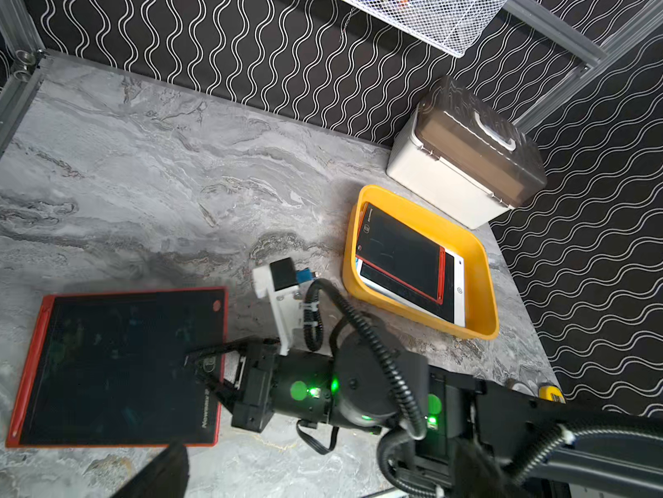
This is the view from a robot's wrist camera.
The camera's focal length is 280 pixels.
is the point at [535, 103] further away than 34 centimeters from cam
yep

Looking at this photo, what's the depth of the point at [649, 144]?
61.7 centimeters

Estimate how far from the lens the point at [359, 234] is.
58.6 centimeters

What is the range offset of the point at [489, 273] behind the point at [164, 43]?
13.0 centimeters

Determine the distance from the point at [466, 297] to the point at [535, 103].
57.7 centimeters

Which is the closer of the two, the point at [210, 165] or the point at [466, 297]?
the point at [210, 165]

